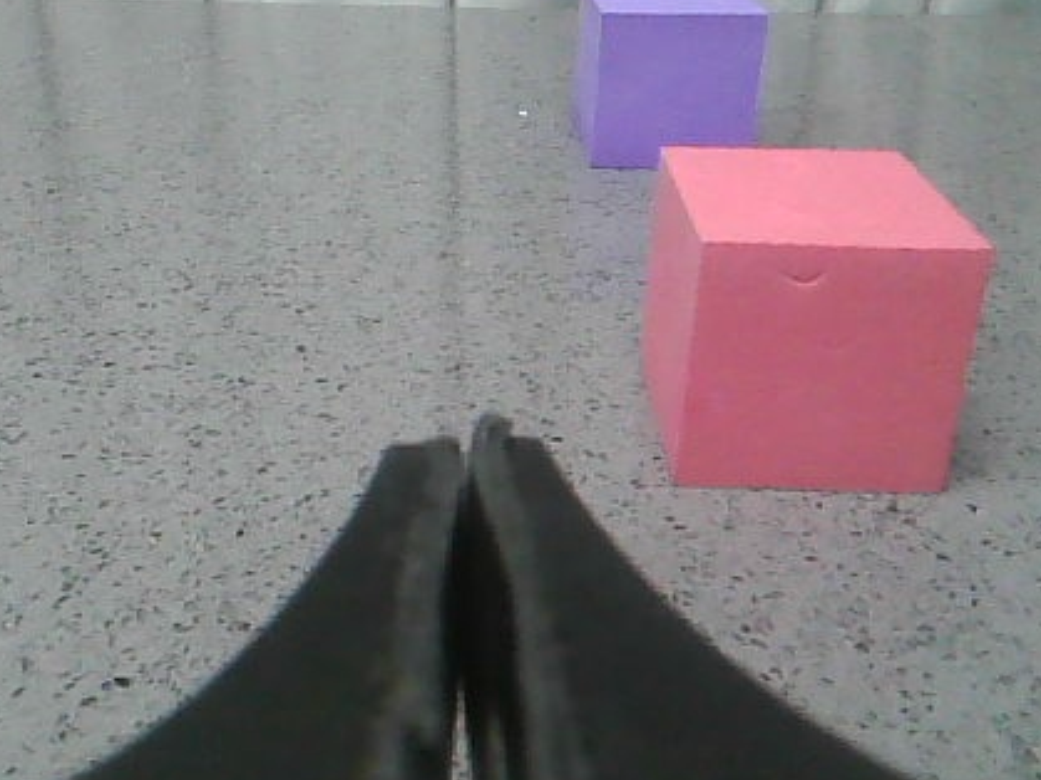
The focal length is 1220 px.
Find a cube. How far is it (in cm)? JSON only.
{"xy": [816, 274], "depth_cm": 24.9}
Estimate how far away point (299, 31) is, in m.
0.648
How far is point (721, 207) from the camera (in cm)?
26.4
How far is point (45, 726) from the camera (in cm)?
20.5
